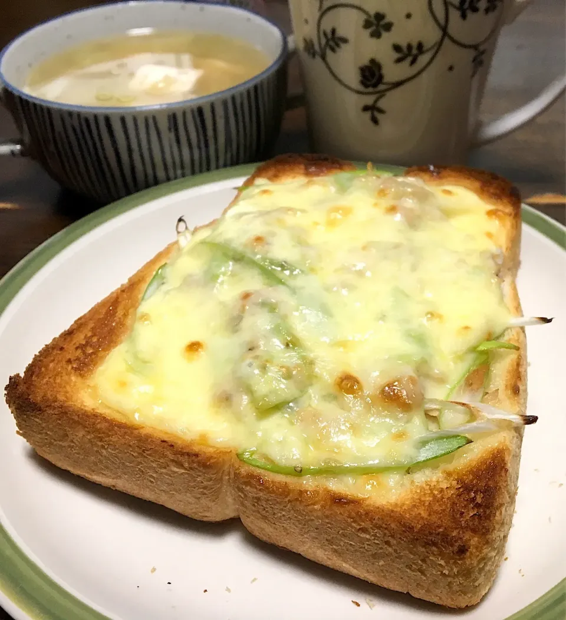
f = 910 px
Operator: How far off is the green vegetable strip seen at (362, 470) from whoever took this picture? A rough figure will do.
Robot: ~198 mm
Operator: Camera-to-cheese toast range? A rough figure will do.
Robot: ~208 mm
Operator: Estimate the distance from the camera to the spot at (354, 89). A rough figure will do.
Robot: ~290 mm
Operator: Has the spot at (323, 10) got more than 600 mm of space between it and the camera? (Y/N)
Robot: N
